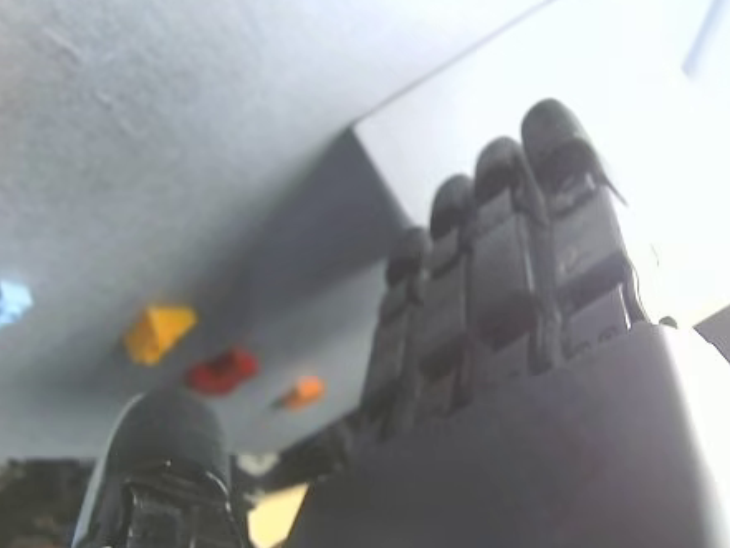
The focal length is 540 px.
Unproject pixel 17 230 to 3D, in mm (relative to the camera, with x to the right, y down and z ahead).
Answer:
(-146, -17, 243)

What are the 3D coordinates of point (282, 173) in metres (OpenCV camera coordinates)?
(-0.042, -0.052, 0.293)

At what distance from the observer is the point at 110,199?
0.831 feet

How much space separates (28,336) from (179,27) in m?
0.204

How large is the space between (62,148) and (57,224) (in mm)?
46

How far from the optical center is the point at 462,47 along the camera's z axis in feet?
0.897

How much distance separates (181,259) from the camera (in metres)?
0.316

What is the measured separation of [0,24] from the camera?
0.172 m

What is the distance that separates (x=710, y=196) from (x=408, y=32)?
0.150 meters

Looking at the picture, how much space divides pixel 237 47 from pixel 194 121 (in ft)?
0.124

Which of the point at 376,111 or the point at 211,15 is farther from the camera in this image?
the point at 376,111

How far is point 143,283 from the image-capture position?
0.319 m

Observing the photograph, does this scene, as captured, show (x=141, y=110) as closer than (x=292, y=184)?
Yes

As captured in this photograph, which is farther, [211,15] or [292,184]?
[292,184]

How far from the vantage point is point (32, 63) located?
187 mm

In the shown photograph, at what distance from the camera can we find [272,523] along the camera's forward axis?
245 millimetres

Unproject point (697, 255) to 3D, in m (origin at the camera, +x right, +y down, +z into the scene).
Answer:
(0.139, -0.008, 0.219)

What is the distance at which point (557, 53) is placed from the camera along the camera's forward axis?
0.871 ft

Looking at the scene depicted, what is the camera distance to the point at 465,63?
0.904ft

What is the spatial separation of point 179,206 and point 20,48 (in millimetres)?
105
